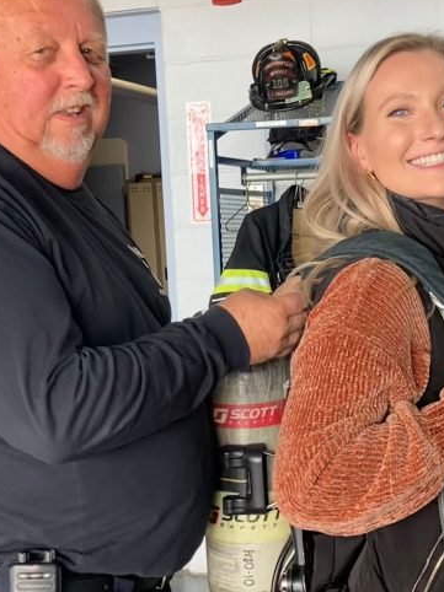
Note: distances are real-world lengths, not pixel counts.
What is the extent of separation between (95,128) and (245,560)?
30.9 inches

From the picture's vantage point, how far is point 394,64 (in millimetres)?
1648

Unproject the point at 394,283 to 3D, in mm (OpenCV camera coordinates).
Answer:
(234, -17, 1406)

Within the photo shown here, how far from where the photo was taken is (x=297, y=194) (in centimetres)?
409

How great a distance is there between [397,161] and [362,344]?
1.29ft

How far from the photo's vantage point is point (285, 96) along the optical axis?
165 inches

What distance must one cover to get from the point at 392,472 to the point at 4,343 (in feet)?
1.90

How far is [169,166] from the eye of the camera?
507 cm

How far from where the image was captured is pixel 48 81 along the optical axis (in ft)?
5.69

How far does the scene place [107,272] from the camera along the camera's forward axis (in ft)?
5.63

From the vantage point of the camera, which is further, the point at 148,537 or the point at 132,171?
the point at 132,171

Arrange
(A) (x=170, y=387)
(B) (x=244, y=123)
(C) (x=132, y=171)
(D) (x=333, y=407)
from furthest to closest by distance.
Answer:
1. (C) (x=132, y=171)
2. (B) (x=244, y=123)
3. (A) (x=170, y=387)
4. (D) (x=333, y=407)

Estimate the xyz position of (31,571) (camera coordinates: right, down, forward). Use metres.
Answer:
(-0.29, 0.42, 1.58)

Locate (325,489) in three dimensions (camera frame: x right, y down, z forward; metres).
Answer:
(0.13, 0.24, 1.28)

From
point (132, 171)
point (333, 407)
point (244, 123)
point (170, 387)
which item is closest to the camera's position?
point (333, 407)

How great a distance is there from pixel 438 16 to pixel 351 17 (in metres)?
0.38

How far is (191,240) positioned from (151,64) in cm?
406

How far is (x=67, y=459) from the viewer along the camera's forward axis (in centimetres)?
151

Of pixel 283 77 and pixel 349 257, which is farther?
pixel 283 77

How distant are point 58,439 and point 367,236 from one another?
0.52 meters

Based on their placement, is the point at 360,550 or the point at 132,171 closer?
the point at 360,550

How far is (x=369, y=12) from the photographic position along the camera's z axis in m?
4.66

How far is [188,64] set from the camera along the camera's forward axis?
5.00 m
